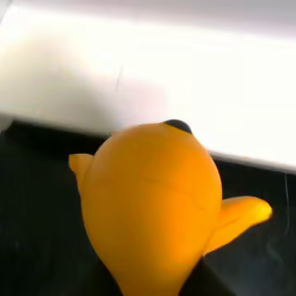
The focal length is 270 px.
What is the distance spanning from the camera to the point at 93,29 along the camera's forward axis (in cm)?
29.6

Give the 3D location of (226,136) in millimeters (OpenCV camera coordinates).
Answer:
(71, -10, 248)

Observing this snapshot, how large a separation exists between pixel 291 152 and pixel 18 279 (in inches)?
12.47

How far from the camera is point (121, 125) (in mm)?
257

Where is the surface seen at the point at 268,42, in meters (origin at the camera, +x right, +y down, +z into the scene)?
(0.123, -0.108, 0.279)

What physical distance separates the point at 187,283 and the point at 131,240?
1.7cm

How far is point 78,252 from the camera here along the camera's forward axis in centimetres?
30.5

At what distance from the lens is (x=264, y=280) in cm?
29.2

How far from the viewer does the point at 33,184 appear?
33.7cm

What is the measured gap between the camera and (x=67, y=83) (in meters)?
0.274

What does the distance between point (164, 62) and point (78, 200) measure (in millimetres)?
193

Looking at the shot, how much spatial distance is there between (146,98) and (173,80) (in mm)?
33

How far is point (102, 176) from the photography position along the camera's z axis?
77 millimetres

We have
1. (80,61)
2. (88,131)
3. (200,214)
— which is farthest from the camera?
(80,61)

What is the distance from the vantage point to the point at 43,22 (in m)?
0.302

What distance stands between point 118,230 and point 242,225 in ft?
0.223

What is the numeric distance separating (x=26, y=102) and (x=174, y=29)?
0.176 m

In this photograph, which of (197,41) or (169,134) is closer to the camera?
(169,134)

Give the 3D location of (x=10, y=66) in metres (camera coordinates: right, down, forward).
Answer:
(-0.151, -0.089, 0.283)

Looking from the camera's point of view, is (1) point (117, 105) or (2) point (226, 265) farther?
(2) point (226, 265)

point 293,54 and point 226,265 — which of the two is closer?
point 293,54

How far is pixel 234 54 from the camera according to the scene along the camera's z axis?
0.276 metres

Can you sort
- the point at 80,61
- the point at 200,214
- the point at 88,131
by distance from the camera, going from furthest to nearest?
1. the point at 80,61
2. the point at 88,131
3. the point at 200,214
